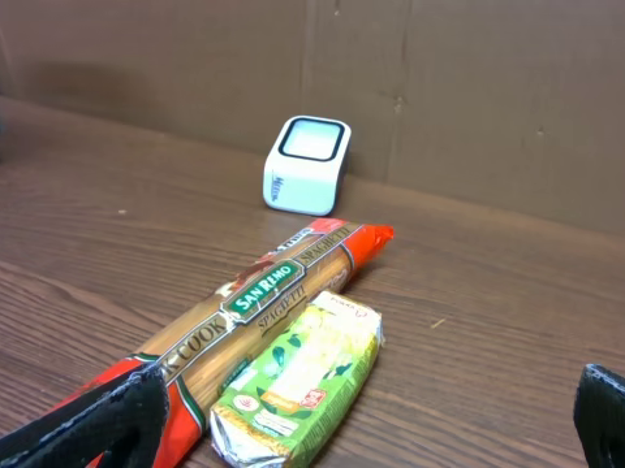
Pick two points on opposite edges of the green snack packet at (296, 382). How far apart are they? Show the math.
Physical size: about 6.8 cm
Edge pixels: (259, 355), (341, 416)
Size in pixels = sqrt((341 - 259)^2 + (416 - 355)^2) = 102 px
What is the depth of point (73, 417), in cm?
6.8
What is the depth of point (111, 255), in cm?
40.6
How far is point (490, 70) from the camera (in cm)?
53.3
